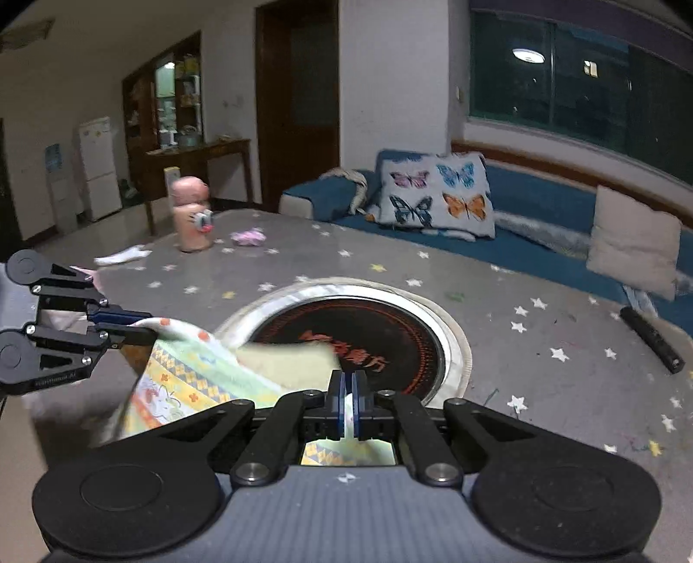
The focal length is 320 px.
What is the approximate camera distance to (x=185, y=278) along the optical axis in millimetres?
518

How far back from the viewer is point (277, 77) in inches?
91.69

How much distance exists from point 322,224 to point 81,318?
0.56m

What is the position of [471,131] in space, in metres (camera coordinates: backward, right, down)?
(-2.132, 0.968, -1.325)

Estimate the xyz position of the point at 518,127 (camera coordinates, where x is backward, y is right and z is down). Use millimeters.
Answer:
(-1909, 1287, -1294)

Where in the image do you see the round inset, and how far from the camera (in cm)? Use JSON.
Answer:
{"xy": [369, 342], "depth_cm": 38.6}

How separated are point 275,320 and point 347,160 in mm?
2076

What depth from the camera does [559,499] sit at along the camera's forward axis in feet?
0.13

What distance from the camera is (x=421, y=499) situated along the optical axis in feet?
0.16

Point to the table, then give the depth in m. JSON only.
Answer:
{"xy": [498, 276], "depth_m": 0.525}

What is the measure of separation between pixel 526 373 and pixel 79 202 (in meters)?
5.37

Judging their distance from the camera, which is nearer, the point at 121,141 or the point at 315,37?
the point at 315,37

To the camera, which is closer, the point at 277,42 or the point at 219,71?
the point at 277,42

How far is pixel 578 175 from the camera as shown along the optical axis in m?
1.53

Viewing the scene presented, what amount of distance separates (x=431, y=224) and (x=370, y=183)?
545 mm

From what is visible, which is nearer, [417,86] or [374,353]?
[374,353]

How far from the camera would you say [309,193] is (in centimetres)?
156.3

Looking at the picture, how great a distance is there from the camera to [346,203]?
1.74 metres

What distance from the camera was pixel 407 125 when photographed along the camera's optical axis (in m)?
1.87
